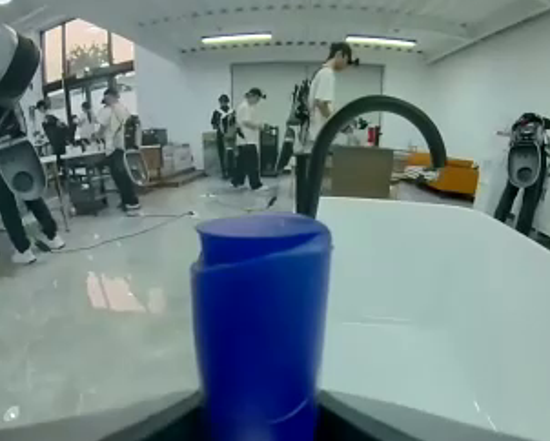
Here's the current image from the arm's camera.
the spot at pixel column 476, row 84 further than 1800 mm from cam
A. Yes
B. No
A. Yes
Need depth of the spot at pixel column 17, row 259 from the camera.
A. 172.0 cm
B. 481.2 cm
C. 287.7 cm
A. 172.0 cm
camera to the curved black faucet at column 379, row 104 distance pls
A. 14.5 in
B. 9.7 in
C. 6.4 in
A. 14.5 in
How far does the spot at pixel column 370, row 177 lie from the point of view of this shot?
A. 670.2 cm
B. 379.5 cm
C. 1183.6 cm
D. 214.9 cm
D. 214.9 cm
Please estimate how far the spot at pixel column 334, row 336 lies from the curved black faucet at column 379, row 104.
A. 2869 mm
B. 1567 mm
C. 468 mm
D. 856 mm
D. 856 mm
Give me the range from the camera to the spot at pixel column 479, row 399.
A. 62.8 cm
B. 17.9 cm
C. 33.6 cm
A. 62.8 cm
